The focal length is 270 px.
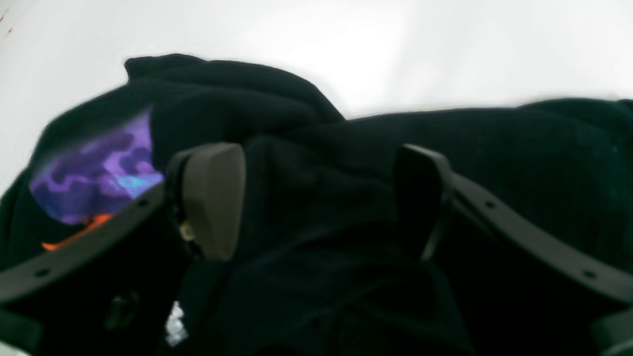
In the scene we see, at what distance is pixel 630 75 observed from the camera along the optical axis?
0.22m
